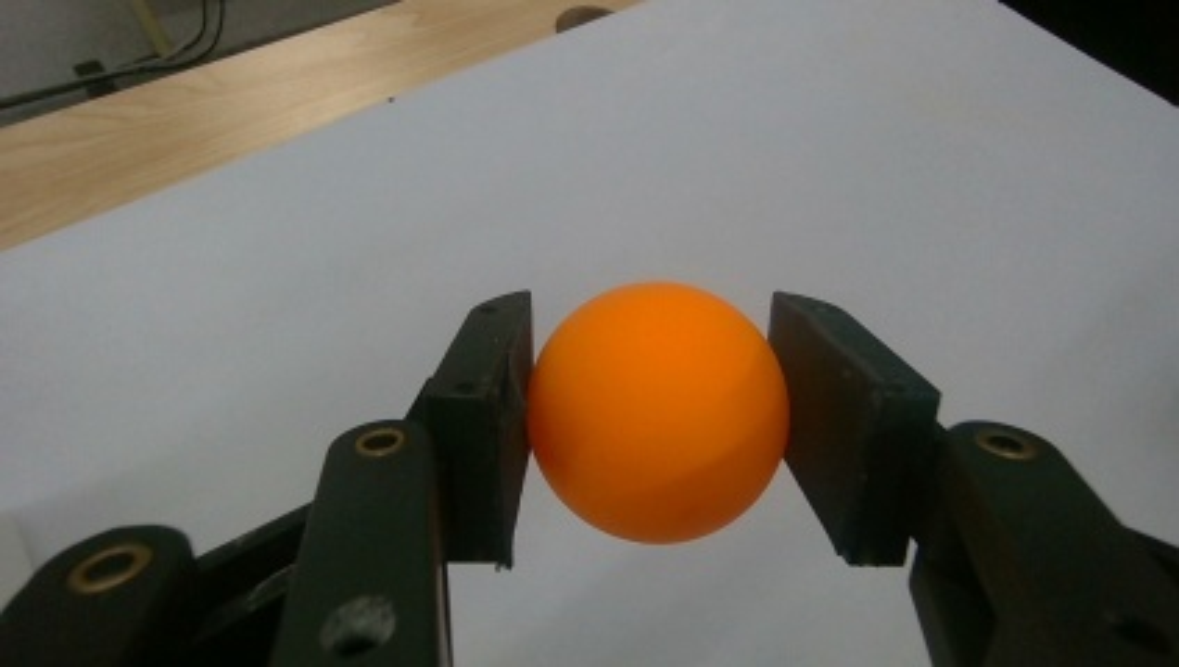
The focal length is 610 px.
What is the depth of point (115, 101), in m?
0.321
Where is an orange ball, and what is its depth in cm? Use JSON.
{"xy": [657, 384], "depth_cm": 8.7}
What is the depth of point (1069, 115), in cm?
36.1
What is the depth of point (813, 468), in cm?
8.9
